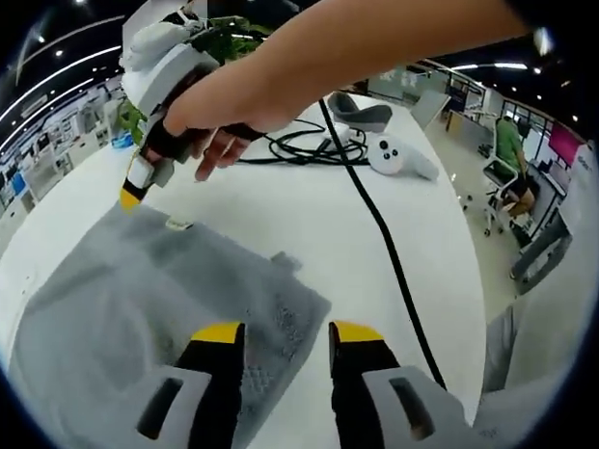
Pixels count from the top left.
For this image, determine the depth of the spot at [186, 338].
Around 118 millimetres.
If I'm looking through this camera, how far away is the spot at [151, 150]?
Around 125 millimetres.
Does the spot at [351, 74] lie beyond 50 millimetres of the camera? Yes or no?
Yes.
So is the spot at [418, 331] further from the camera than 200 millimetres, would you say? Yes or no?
No.
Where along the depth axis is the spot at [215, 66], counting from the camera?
Around 120 millimetres.
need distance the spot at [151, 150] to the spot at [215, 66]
Around 86 millimetres.
